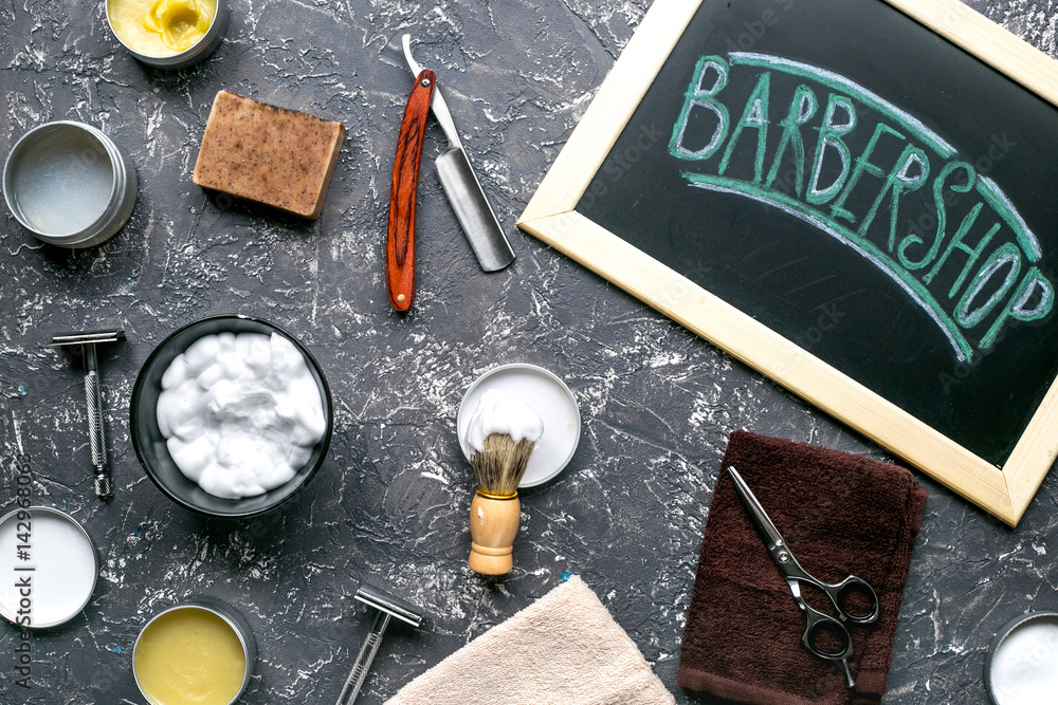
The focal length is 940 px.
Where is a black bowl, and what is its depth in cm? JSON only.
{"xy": [157, 441], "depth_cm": 56.0}
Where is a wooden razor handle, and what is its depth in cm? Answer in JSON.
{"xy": [407, 193], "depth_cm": 60.2}
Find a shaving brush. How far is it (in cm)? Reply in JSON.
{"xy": [499, 479], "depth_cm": 57.9}
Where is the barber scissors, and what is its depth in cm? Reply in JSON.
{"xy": [798, 575], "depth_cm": 59.4}
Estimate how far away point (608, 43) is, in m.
0.612
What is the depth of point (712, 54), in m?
0.603
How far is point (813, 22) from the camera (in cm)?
59.9
